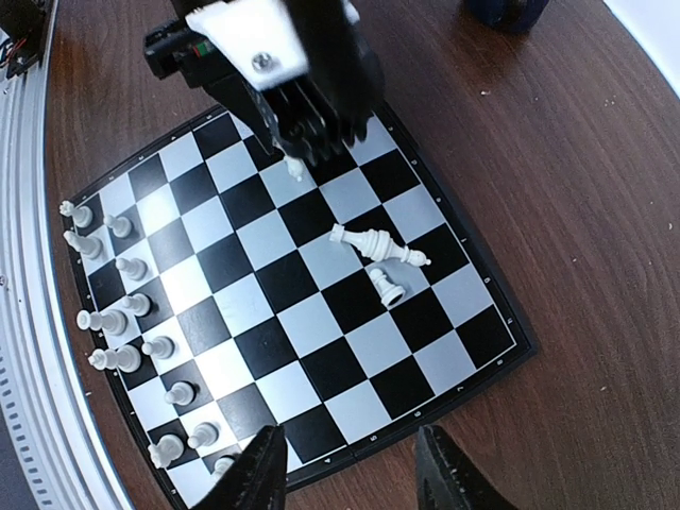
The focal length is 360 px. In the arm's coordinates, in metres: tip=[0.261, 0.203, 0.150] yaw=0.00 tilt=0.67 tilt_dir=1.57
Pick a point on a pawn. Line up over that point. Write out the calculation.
Pawn: pixel (121, 225)
Spot straight below the gripper: (352, 391)
Gap right in the image ~ -0.168 m
Gap up in the image ~ 0.111 m
Image right, in the arm's axes = (cos(yaw), sin(yaw)) = (cos(0.00), sin(0.00)) = (1.000, 0.000)
Image up, in the arm's axes = (-sin(yaw), cos(yaw)) = (0.000, 1.000)
Move = gap right * image right + gap up * image up = -0.168 * (1.000, 0.000) + 0.111 * (0.000, 1.000) = (-0.168, 0.111) m
Goal = tip + move = (0.261, 0.203) + (-0.168, 0.111) = (0.093, 0.314) m
Distance to move = sqrt((-0.168)**2 + 0.111**2) = 0.201 m
Lined up before the move (within 0.02 m)? 0.201 >= 0.02, so no
